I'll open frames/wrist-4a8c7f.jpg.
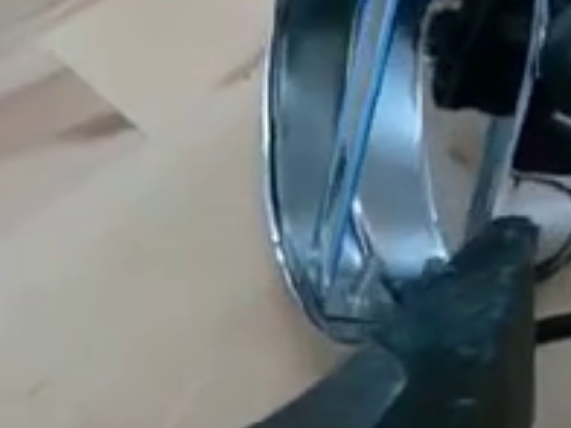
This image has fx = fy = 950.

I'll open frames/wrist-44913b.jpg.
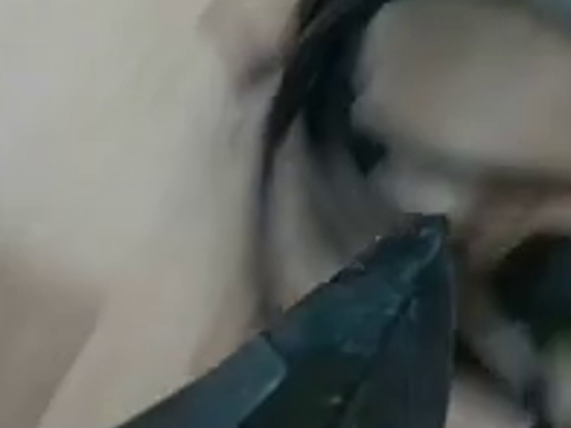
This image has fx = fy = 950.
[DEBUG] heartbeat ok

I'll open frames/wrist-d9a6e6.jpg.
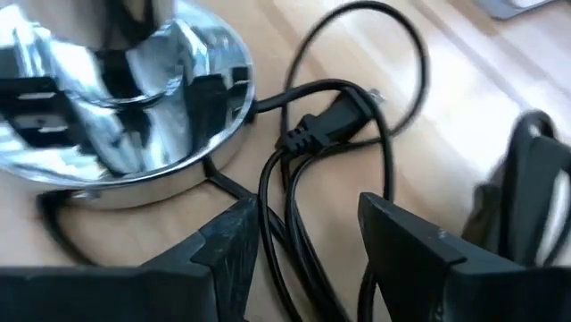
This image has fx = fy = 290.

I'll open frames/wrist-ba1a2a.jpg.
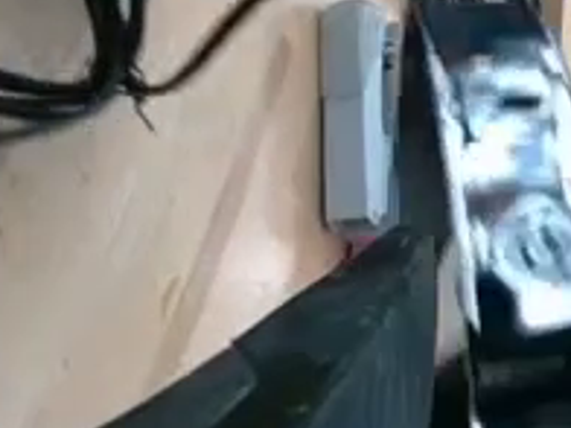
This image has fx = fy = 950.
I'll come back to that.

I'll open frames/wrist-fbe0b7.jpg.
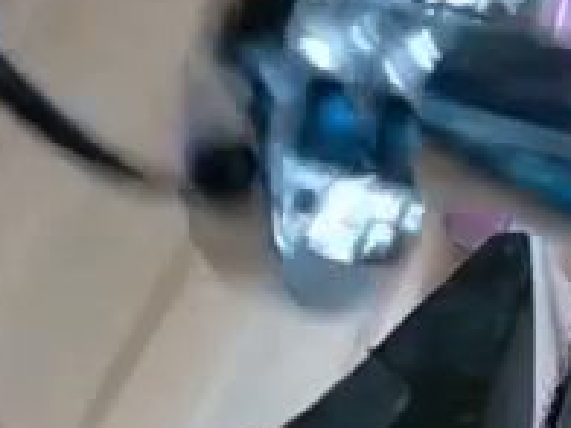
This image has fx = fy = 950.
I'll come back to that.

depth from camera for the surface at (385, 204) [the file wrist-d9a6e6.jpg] 9.2 cm
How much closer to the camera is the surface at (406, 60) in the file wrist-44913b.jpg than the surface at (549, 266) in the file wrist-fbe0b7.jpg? 34.3 cm
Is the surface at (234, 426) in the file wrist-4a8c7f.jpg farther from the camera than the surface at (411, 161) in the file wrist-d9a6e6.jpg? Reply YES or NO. YES
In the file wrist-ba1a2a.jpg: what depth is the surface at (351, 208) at 45.7 cm
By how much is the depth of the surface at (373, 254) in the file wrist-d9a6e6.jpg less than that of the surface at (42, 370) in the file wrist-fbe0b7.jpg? 20.0 cm
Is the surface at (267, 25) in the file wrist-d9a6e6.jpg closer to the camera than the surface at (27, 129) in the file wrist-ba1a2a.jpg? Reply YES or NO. YES
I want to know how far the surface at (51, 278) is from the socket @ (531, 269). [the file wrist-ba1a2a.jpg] 21.2 cm
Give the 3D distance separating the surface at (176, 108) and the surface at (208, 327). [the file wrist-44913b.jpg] 3.6 cm
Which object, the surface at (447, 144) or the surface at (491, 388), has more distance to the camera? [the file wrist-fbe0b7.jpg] the surface at (447, 144)
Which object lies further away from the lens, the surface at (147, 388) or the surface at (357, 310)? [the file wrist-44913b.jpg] the surface at (147, 388)
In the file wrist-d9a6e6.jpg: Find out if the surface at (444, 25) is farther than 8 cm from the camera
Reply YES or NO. YES
